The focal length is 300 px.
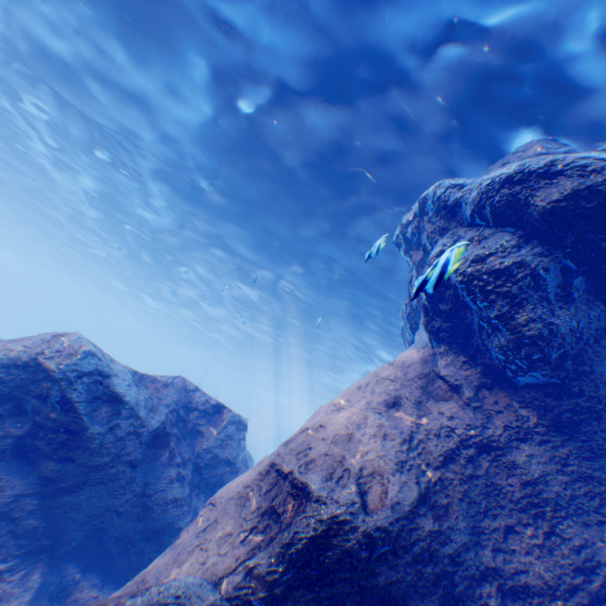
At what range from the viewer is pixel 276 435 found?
41.6 meters

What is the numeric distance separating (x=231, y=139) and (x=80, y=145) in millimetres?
9225

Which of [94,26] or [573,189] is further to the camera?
[94,26]

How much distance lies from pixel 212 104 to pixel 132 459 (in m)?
9.59

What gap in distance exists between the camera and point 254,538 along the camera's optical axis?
4.07m

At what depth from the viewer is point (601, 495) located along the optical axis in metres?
4.21

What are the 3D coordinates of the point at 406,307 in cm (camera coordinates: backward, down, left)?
(-748, 11, -256)

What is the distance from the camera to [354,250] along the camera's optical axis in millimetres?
12016

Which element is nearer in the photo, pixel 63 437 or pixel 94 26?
pixel 63 437

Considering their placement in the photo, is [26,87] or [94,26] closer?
[94,26]

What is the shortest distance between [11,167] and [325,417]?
26579 millimetres

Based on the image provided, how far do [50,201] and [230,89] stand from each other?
69.9 feet

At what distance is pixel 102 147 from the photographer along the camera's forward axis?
13492 millimetres

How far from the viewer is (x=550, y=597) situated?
385cm

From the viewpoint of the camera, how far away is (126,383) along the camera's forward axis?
5.97 metres

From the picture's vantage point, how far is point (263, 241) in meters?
14.4

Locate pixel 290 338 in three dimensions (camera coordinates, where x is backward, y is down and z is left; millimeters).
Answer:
(-25031, 2933, 1056)

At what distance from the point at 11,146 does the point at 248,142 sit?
17071mm

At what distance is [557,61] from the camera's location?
5.32 metres

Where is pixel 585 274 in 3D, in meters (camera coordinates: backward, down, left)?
(-4.18, -0.40, -3.90)

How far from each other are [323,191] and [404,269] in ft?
14.2

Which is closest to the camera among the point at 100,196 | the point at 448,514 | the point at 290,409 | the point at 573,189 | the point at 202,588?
the point at 202,588

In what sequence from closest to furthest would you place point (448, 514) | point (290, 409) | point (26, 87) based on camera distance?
1. point (448, 514)
2. point (26, 87)
3. point (290, 409)
